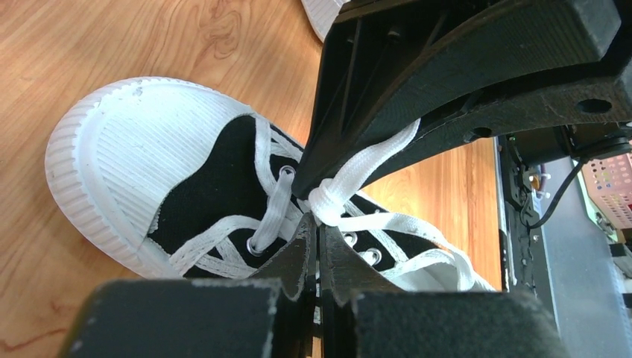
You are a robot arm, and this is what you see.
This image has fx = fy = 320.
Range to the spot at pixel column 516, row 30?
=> approximately 7.0 cm
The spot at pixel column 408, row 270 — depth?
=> approximately 16.1 cm
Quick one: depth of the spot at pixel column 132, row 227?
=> approximately 11.4 cm
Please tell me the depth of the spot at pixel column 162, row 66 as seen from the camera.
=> approximately 17.7 cm
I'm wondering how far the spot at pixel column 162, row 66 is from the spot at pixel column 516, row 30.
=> approximately 17.1 cm
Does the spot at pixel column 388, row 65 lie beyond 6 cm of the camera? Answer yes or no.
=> yes
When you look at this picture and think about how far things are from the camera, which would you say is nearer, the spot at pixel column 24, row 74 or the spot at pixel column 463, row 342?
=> the spot at pixel column 463, row 342
